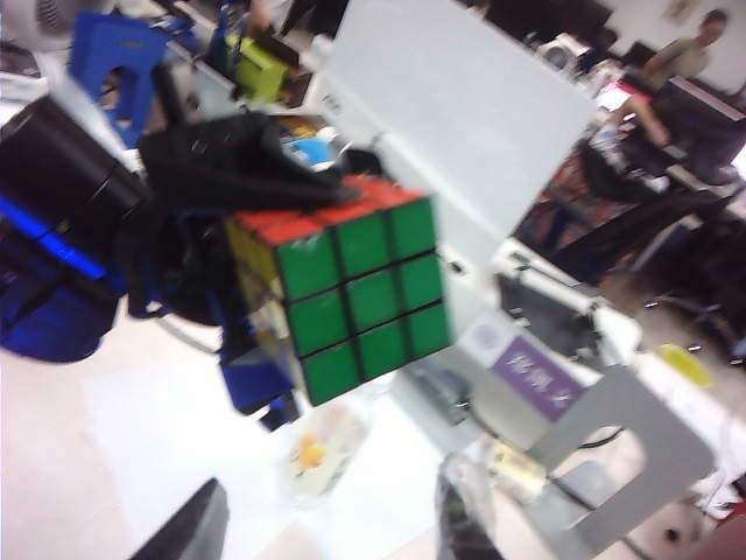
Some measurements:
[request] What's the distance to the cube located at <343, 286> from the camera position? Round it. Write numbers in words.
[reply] Sixteen centimetres
